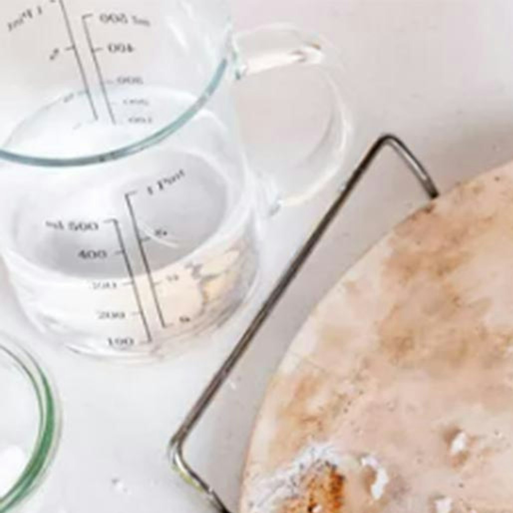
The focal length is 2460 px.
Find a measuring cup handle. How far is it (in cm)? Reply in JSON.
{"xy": [338, 119], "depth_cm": 98.5}
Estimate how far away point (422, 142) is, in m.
1.052
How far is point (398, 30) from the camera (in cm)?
108.8
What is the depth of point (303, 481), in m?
0.949
